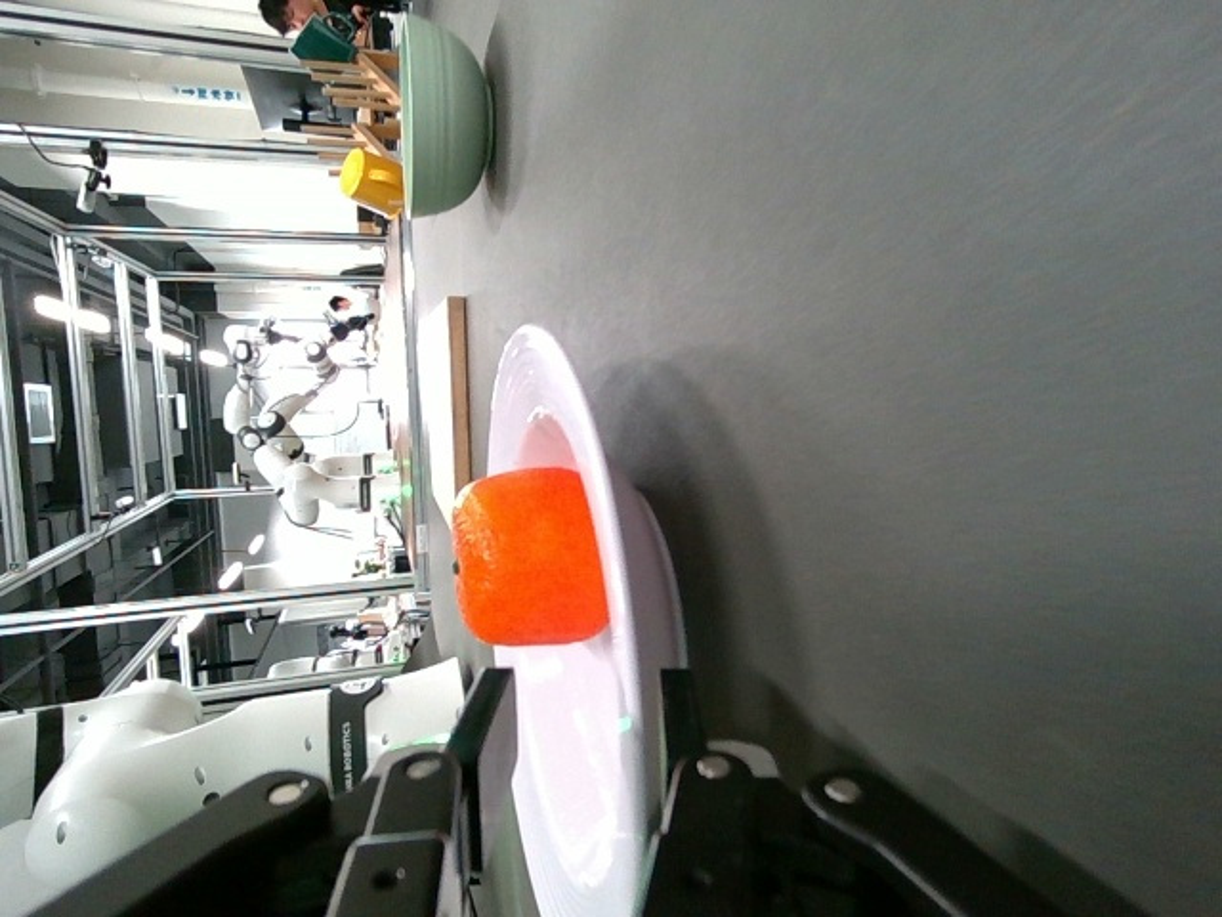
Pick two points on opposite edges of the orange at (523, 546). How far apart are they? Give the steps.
Physical span ≈ 5.4 cm
Edge pixels: (513, 471), (538, 643)
Apparent span = sqrt((538 - 513)^2 + (643 - 471)^2) = 174 px
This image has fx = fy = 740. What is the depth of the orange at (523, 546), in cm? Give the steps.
Depth = focal length * physical span / apparent span = 740 * 5.4 / 174 = 23.0 cm
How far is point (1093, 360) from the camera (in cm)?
9.2
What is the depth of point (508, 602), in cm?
21.8
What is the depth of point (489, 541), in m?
0.220
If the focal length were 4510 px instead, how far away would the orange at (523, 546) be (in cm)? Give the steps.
Depth = focal length * physical span / apparent span = 4510 * 5.4 / 174 = 140.0 cm
